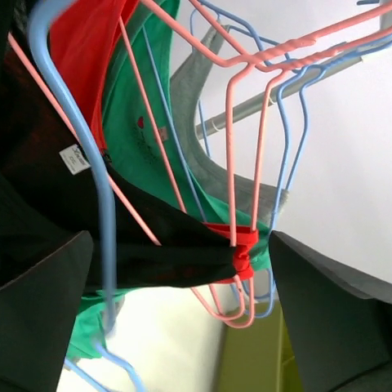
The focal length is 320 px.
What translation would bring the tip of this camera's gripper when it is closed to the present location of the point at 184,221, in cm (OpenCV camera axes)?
(-0.2, 0.1, 10.7)

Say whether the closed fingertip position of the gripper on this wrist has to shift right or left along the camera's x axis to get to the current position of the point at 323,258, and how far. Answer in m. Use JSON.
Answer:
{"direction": "right", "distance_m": 0.051}

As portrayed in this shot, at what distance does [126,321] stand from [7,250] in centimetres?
32.0

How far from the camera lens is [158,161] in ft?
1.16

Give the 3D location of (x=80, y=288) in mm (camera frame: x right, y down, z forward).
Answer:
(-50, 40, 135)

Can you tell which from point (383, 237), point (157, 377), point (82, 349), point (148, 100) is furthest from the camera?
point (383, 237)

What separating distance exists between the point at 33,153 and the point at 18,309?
192mm

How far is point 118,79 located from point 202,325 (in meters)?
0.58

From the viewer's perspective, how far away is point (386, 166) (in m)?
0.65

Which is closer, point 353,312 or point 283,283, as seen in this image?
point 353,312

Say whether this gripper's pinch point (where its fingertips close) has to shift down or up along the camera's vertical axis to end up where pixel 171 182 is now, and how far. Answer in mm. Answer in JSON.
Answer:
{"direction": "up", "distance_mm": 33}

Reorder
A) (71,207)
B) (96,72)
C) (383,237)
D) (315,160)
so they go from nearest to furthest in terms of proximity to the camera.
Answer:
(71,207) < (96,72) < (315,160) < (383,237)

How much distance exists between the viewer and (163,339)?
628mm

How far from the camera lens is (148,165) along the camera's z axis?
363 mm

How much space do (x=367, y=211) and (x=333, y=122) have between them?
248 millimetres

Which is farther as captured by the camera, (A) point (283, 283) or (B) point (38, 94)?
(B) point (38, 94)

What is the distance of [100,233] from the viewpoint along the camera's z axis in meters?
0.27

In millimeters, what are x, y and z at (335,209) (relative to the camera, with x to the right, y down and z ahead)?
(323, 31, 752)

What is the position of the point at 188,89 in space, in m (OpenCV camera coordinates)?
(-0.010, -0.138, 0.417)

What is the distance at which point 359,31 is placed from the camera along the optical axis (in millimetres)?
503

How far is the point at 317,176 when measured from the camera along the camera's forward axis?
0.70 meters

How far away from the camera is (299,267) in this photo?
11.6cm

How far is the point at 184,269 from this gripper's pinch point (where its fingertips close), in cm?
11.6

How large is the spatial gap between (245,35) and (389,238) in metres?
0.59

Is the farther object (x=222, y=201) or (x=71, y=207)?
(x=222, y=201)

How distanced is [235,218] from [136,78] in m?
0.19

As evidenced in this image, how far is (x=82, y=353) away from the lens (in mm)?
439
